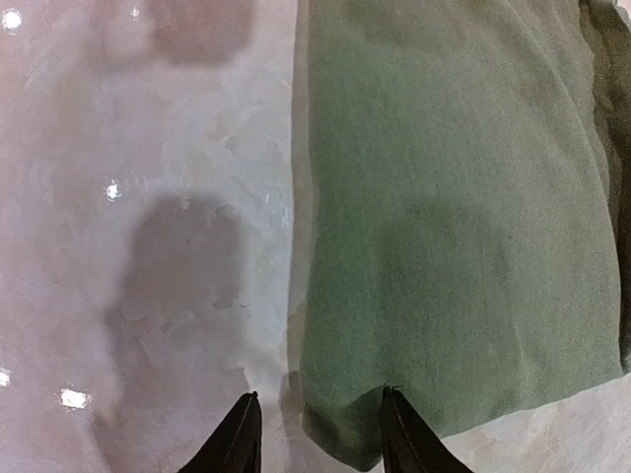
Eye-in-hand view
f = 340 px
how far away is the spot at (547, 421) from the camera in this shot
around 5.3 in
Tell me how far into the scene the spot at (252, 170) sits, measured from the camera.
around 4.5 in
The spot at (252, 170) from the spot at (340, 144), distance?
around 1.3 in
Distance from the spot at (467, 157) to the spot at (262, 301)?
around 3.7 in
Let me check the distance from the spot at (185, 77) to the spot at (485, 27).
around 5.2 in
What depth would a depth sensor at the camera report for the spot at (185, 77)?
around 4.3 in
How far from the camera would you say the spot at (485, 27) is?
around 4.8 in
